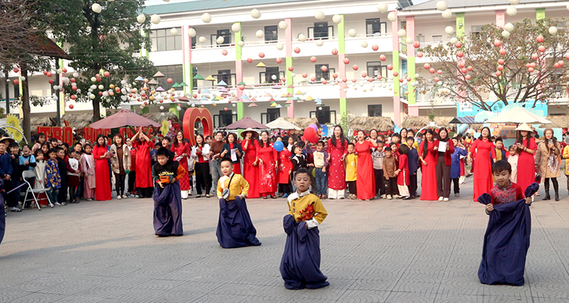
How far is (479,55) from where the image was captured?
87.7 feet

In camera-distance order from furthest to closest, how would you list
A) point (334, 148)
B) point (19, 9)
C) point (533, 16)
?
point (533, 16) → point (19, 9) → point (334, 148)

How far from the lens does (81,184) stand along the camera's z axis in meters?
15.8

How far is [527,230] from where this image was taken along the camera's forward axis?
5.98 metres

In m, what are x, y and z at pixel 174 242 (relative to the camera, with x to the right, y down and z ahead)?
(-1.63, 1.35, 8.78)

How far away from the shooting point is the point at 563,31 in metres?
26.0

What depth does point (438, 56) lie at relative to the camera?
27.4 meters

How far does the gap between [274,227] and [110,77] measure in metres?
20.6

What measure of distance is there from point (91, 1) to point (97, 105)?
16.4 feet

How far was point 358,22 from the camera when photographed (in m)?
37.7

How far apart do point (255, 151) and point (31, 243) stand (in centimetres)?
719

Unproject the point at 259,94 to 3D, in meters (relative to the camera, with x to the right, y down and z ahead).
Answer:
(-1.63, -3.73, 38.48)

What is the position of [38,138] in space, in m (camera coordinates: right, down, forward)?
(-7.30, -0.40, 17.62)

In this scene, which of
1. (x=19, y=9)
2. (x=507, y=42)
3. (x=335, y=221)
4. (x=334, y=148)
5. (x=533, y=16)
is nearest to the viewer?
(x=335, y=221)

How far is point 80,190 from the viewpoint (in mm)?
15821

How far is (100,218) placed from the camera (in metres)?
11.9

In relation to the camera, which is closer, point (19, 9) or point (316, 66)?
point (19, 9)

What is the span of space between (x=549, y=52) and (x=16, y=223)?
23782 mm

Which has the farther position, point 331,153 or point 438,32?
point 438,32

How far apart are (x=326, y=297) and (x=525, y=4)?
3232cm

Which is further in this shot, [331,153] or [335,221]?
[331,153]

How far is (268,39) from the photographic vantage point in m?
39.4

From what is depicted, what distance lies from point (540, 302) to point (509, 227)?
0.93 meters
